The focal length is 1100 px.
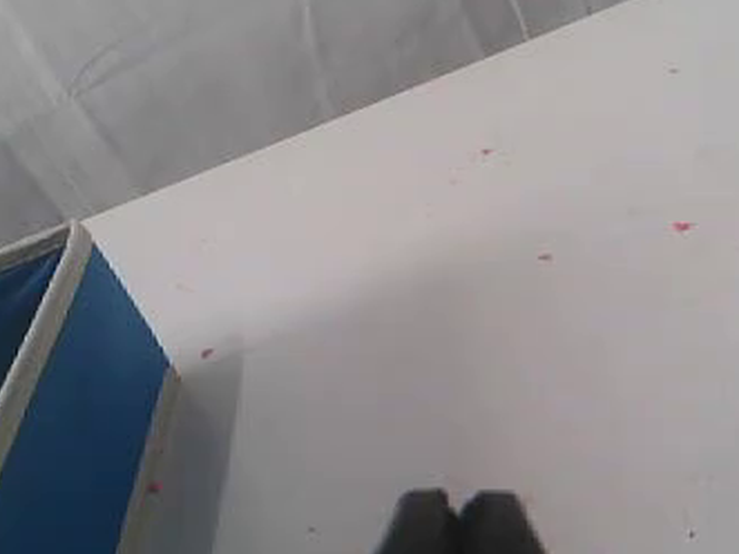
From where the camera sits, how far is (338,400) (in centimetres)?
47.3

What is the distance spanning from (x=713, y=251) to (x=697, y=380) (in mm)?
87

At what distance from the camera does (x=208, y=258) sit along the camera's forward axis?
66.8 centimetres

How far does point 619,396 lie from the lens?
0.399 metres

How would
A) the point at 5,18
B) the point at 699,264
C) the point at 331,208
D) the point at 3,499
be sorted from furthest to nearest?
the point at 5,18
the point at 331,208
the point at 699,264
the point at 3,499

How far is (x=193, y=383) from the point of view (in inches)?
21.24

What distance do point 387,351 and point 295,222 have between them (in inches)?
7.52

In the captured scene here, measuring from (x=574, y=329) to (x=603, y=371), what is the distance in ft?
0.118

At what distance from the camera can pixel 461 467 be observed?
40.1cm

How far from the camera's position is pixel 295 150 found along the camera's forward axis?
77.3 centimetres

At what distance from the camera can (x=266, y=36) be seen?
0.873 m

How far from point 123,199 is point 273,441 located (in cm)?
51.6

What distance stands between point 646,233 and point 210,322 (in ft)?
0.773

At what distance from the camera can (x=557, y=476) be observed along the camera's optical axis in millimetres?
375

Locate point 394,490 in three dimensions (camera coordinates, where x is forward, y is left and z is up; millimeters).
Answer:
(406, -9, -79)

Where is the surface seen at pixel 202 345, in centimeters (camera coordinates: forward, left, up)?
(57.0, 8.5, -3.5)

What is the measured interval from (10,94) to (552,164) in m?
0.483

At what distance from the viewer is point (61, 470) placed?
1.394 ft

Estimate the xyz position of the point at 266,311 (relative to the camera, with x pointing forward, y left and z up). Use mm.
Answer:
(576, 53, -18)

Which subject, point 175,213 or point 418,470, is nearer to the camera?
point 418,470

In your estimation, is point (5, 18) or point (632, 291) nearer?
point (632, 291)

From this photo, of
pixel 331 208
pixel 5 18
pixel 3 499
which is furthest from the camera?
pixel 5 18

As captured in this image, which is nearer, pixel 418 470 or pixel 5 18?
pixel 418 470
